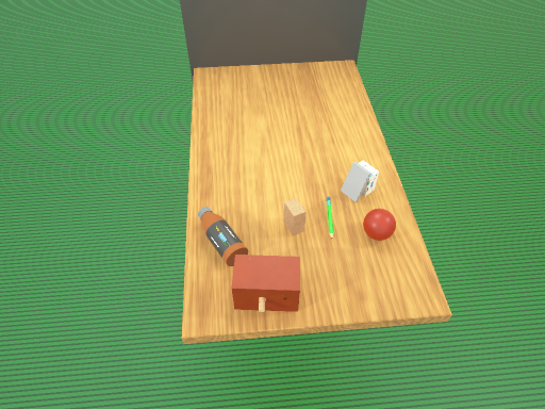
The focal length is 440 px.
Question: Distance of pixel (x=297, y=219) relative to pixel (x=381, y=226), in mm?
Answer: 169 millimeters

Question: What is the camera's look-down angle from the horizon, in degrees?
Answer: 49 deg

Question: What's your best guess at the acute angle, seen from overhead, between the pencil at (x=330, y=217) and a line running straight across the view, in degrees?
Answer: 89 deg

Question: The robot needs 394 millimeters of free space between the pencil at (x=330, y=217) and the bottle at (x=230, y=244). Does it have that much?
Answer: nope

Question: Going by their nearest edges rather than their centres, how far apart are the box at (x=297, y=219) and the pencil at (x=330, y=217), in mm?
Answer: 52 millimeters

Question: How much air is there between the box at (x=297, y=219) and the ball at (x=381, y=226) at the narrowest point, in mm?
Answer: 121 millimeters

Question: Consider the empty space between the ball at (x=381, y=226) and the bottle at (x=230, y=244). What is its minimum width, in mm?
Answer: 244 millimeters

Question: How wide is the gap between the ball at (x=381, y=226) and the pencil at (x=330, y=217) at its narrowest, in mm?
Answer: 63 millimeters

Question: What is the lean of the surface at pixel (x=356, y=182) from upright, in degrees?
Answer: 22 deg

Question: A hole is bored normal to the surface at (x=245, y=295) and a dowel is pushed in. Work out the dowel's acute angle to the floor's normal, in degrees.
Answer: 90 deg

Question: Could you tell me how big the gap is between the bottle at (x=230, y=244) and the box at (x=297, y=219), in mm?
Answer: 107 millimeters

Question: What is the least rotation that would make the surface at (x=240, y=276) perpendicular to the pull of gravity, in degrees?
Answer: 0 deg

